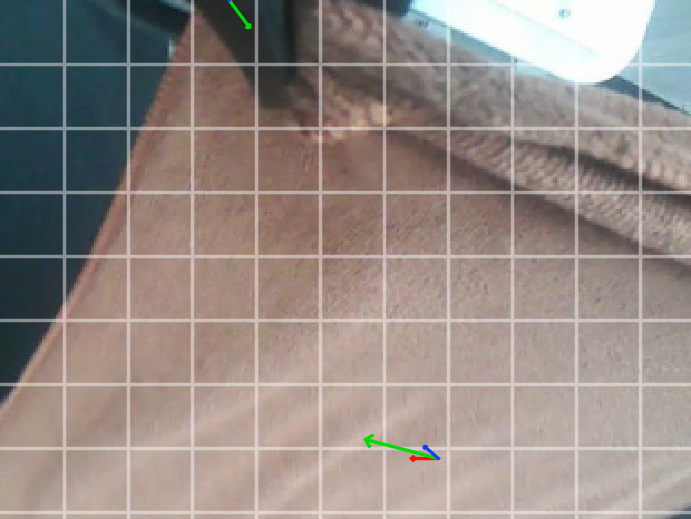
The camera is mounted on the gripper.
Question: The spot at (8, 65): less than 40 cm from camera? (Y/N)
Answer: Y

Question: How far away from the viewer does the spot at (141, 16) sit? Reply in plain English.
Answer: About 34.6 cm from the camera.

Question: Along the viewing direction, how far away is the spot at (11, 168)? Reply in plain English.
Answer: Somewhere near 33.5 cm.

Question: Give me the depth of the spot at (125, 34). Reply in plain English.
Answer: About 34.5 cm.

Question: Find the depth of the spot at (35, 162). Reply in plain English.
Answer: 33.9 cm, roughly.

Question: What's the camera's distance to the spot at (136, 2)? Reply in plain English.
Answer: Roughly 34.5 cm.

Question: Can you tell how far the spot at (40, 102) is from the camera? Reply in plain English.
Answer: Estimated at 33.6 cm.

